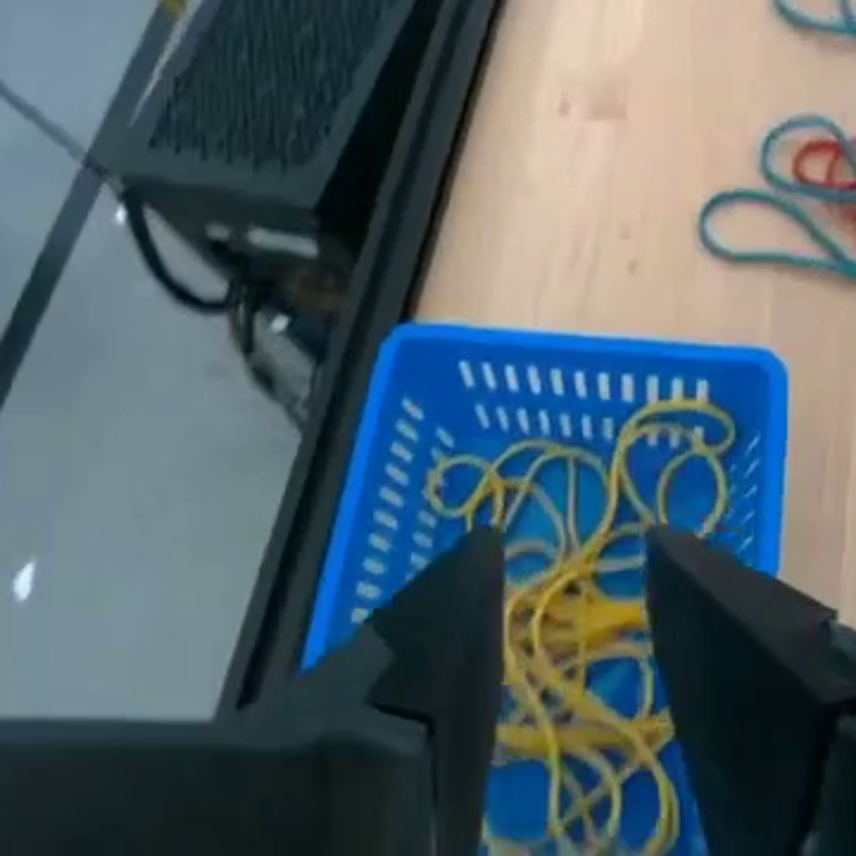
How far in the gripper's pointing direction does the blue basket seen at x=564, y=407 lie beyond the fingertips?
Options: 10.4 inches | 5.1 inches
5.1 inches
